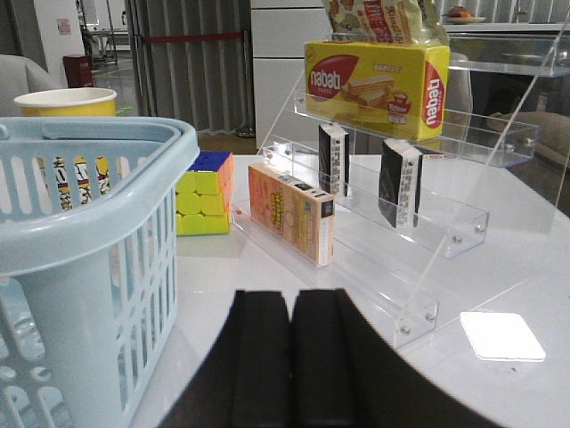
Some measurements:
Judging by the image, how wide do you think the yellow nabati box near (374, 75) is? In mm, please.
91 millimetres

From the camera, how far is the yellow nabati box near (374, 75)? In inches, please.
19 inches

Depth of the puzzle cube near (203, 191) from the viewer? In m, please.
0.55 metres

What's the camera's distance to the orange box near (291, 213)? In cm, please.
51 centimetres

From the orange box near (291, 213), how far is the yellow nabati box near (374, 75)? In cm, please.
18 centimetres

